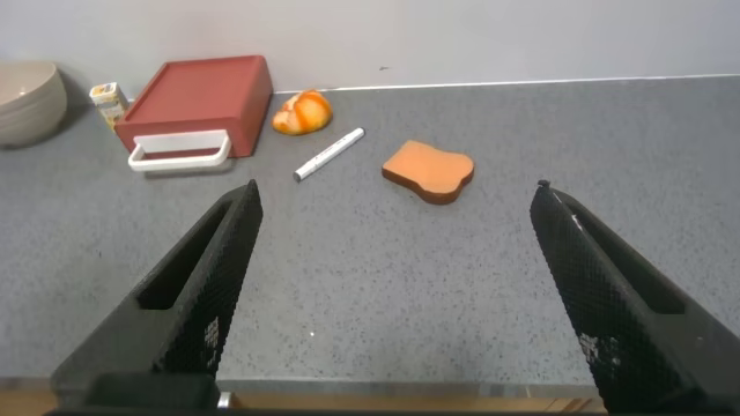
Pixel [237, 357] or pixel [700, 38]: which one is farther away from the camera? Answer: pixel [700, 38]
depth of pixel [291, 251]
Measure in centimeters. Leave out the unit. Answer: 47.9
Is pixel [332, 291] more in the foreground than pixel [725, 180]? Answer: Yes
pixel [679, 297] vs pixel [340, 222], which is further away Answer: pixel [340, 222]
So how far is pixel [679, 297] from pixel [725, 180], in centimeters? Leave out the unit. Answer: 60.1
How far from pixel [340, 222] is pixel [291, 251], in centimeters? Leave out the unit. Answer: 7.5
